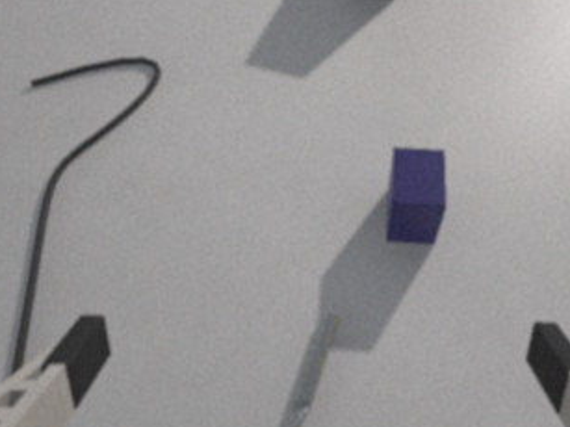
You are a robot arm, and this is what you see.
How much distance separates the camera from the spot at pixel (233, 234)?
29.2 cm.
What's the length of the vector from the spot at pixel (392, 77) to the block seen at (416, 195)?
12.4 cm.
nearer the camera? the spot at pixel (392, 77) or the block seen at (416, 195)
The block seen at (416, 195).
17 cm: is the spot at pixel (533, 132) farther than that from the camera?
Yes.
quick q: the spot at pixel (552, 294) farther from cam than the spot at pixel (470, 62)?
No.
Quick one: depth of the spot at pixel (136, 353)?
26.0 cm.
